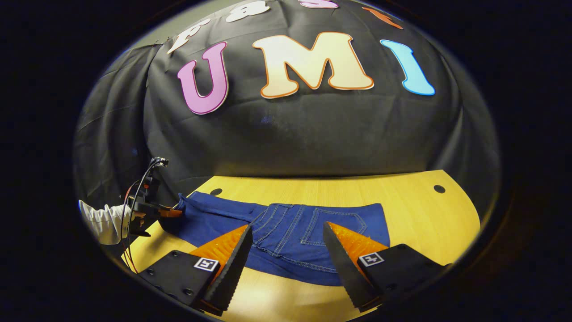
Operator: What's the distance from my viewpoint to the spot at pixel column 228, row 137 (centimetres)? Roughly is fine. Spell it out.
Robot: Fifty-four centimetres.
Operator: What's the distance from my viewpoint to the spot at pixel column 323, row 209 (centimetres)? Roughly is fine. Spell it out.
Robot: Thirty-four centimetres.
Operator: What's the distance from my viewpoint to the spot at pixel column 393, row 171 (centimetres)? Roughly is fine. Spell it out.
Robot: Forty-five centimetres.
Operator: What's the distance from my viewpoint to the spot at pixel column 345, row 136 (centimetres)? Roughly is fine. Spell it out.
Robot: Forty-four centimetres.
